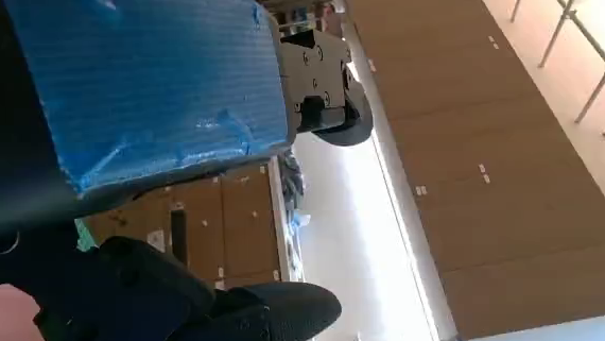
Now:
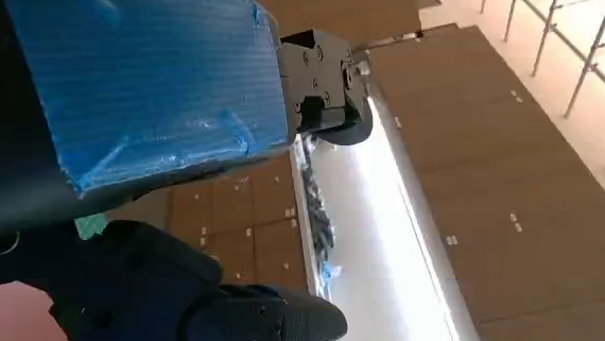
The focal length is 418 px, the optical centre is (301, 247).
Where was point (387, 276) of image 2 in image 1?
[357, 226]
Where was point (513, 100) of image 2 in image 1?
[490, 46]
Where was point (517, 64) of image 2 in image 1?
[497, 8]
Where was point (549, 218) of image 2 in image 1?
[517, 170]
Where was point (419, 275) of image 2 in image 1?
[388, 225]
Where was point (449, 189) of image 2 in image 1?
[421, 138]
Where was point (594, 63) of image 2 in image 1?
[573, 10]
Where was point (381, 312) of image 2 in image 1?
[349, 262]
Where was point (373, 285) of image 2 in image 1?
[342, 234]
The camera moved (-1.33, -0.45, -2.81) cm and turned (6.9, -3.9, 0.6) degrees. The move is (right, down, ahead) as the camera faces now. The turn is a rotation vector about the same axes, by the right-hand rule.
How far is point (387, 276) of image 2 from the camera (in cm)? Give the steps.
Same point in image 1: (357, 226)
Lens distortion: small
Corrected for the turn = (357, 226) rotated by (-6.9, 3.9, -0.6) degrees = (386, 276)
Disparity in x = 386 - 387 = -1 px, too small to triangulate
Depth ≈ 242.2 cm
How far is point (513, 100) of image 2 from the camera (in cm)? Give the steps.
Same point in image 1: (490, 46)
Lens distortion: small
Corrected for the turn = (490, 46) rotated by (-6.9, 3.9, -0.6) degrees = (513, 97)
Disparity in y = 97 - 100 = -3 px, too small to triangulate
Depth ≈ 250.4 cm
